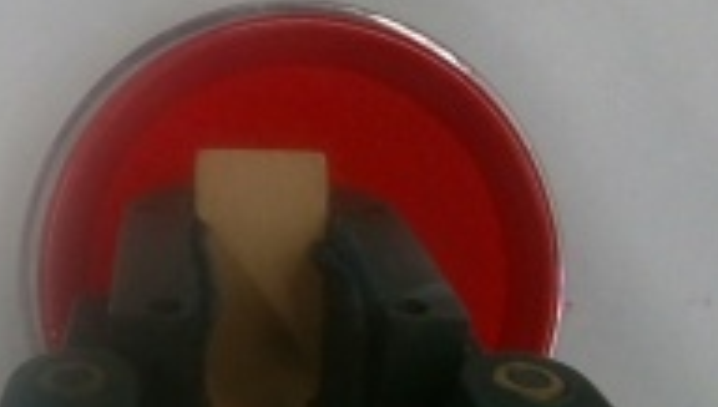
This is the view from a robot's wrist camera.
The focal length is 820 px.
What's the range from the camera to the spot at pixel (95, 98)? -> 11.0 cm
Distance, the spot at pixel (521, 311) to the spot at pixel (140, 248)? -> 6.7 cm
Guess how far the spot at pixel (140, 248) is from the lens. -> 8.3 cm
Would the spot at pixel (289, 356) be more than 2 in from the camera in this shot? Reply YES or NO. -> YES
